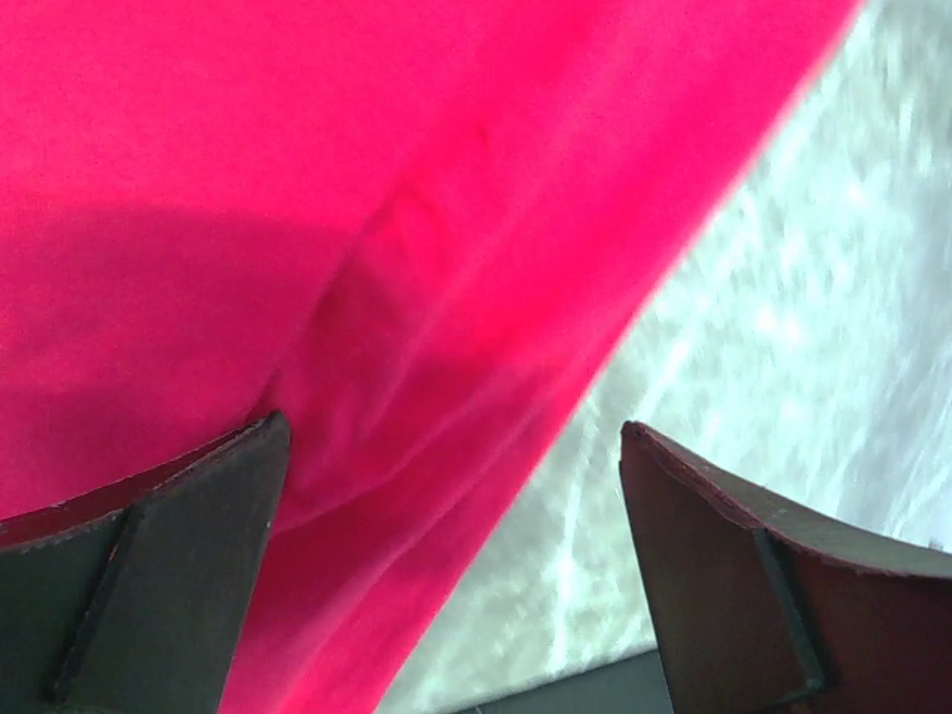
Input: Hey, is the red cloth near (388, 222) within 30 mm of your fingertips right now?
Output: nope
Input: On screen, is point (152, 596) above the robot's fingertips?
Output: nope
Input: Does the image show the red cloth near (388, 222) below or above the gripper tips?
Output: above
